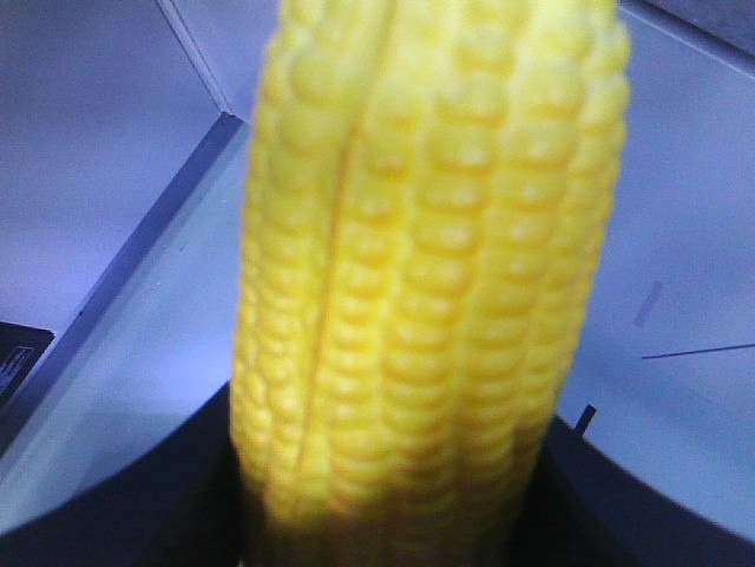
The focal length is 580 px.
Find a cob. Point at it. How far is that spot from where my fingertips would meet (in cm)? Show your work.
Where the fingertips would meet: pixel (378, 410), depth ≈ 12.0 cm
Cob: pixel (439, 141), depth ≈ 6.4 cm
Ahead = object depth - fingertip depth = 6.4 - 12.0 = -5.6 cm
Right of the fingertips ≈ 0.7 cm
Down from the fingertips ≈ -4.4 cm
Total distance = √(ahead² + right² + down²) = √((-5.6)² + 0.7² + (-4.4)²) = 7.2 cm
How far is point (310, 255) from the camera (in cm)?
7.0
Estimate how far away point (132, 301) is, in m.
1.227
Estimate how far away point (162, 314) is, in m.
1.224
